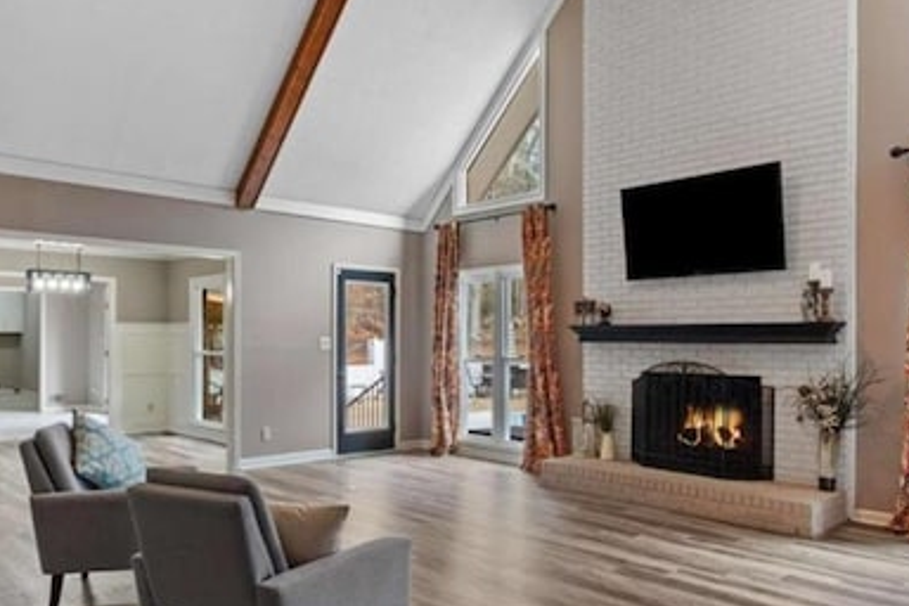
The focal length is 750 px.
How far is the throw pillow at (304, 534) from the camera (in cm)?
279.7
